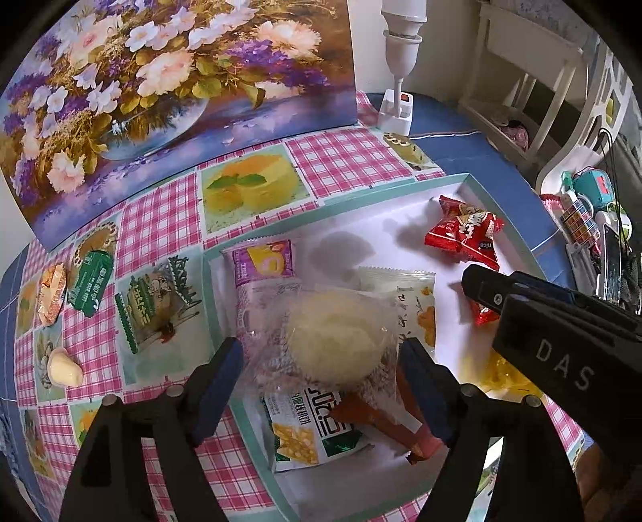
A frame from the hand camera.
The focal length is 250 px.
Seen from the camera, which is farther off, the spot at pixel [248, 290] or the white tray at pixel [328, 242]?
Answer: the white tray at pixel [328, 242]
Tell me the distance between the camera and the spot at pixel [307, 183].
Answer: around 10.1 inches
what is distance of the purple packet at pixel [266, 263] to the camera
Answer: around 6.8 inches
Now determine: the white packet at pixel [413, 304] or the spot at pixel [134, 238], which is farther from the camera?
Answer: the spot at pixel [134, 238]
I want to know how far the white packet at pixel [413, 304] is from the lamp at pixel [399, 72].
Answer: around 8.9 inches
Is it the green corn packet at pixel [309, 430] or the spot at pixel [466, 444] that's closer to the camera?
Answer: the spot at pixel [466, 444]
Estimate the distance from the camera to the lamp at pixel [399, 72].
Answer: around 6.8 inches
How much distance lies between the spot at pixel [211, 184] and the white tray at pixel [328, 242], point to point?
Answer: around 6.6 inches
